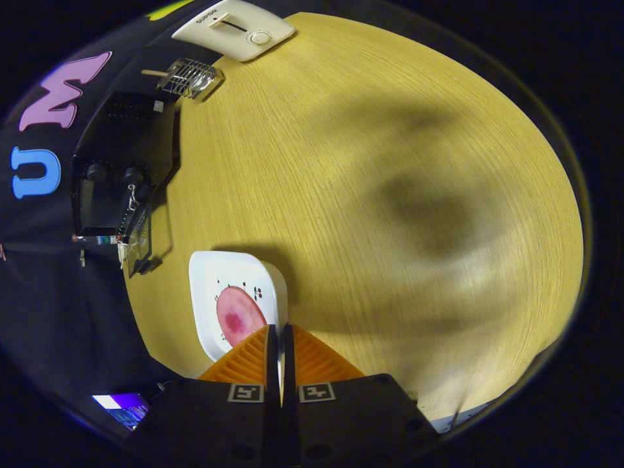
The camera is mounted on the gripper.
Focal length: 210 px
**Question:** Please estimate how far pixel (200, 158) lies from the black toaster oven at pixel (121, 169).
**Answer:** 5.8 inches

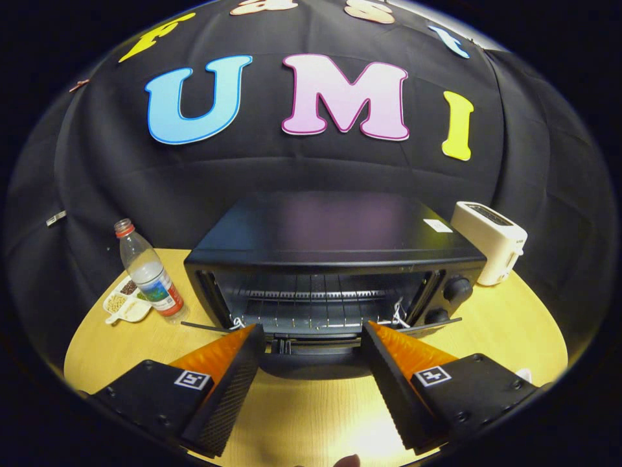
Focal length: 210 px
**Question:** Please estimate how far pixel (466, 218) lies from pixel (372, 231).
**Answer:** 14.2 inches

